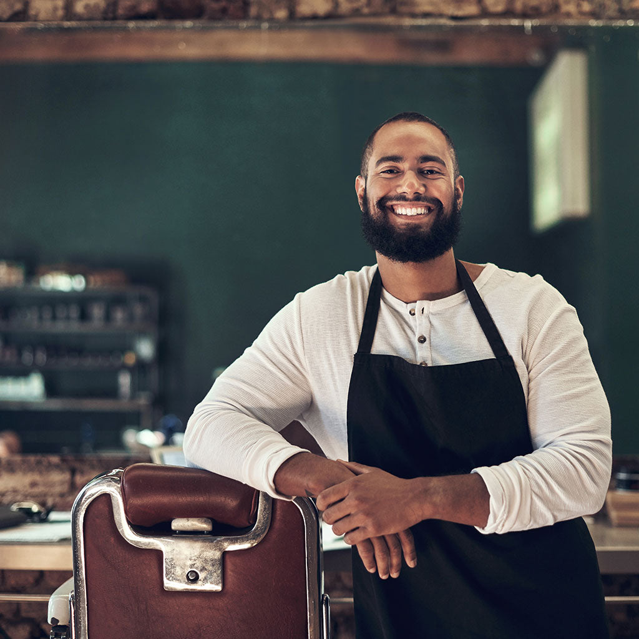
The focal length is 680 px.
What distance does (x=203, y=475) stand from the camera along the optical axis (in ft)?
3.99

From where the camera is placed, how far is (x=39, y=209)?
351cm

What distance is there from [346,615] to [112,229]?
12.1 ft

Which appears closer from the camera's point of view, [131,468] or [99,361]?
[131,468]

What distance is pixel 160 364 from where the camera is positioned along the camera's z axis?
18.2 ft

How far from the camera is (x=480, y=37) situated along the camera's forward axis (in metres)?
2.64

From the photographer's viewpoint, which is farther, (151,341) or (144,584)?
(151,341)

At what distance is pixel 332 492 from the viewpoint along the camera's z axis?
4.17 ft

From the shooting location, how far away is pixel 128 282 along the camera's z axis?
5352 millimetres

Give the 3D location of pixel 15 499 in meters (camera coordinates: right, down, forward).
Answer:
(-1.10, 0.65, 2.46)

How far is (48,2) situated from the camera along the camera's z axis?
2.69m

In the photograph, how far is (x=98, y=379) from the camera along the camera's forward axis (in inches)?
231

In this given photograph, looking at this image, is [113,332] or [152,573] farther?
[113,332]

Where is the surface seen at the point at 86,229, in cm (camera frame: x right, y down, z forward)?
(-181, -70, 530)

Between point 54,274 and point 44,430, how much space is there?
1.40 metres

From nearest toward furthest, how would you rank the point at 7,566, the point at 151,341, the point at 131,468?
the point at 131,468 < the point at 7,566 < the point at 151,341

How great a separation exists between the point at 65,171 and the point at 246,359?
9.65 ft

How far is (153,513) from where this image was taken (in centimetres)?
121

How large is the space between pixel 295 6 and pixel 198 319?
331cm

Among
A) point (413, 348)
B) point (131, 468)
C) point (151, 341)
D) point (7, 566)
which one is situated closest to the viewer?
point (131, 468)

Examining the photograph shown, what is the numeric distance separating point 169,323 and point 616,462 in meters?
4.03

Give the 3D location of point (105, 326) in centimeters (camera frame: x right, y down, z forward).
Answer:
(-179, 5, 569)

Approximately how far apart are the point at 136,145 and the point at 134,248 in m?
1.75
